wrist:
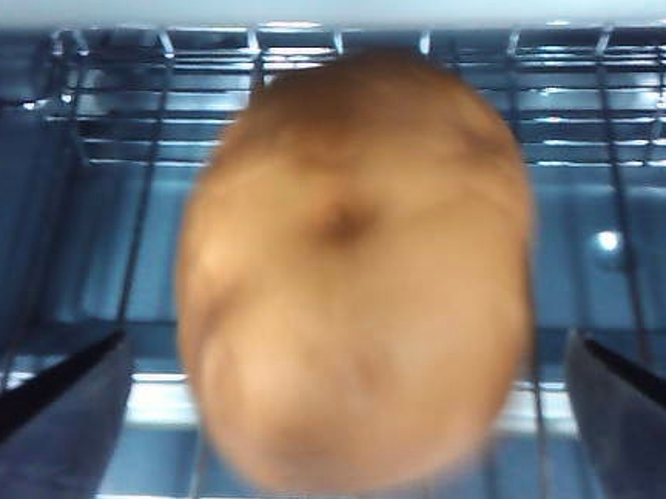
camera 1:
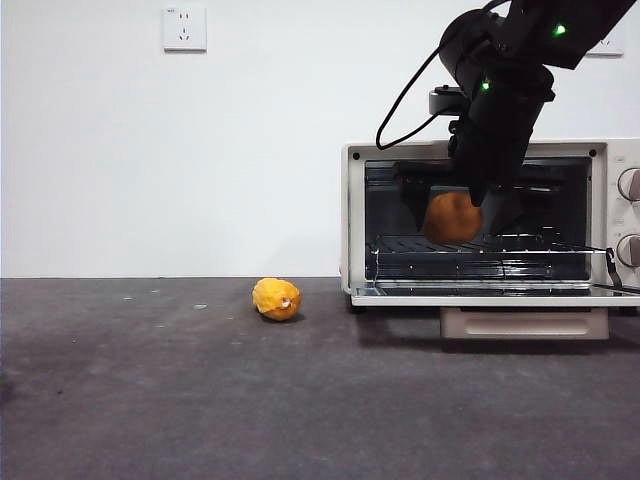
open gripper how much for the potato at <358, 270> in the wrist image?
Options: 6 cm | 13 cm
6 cm
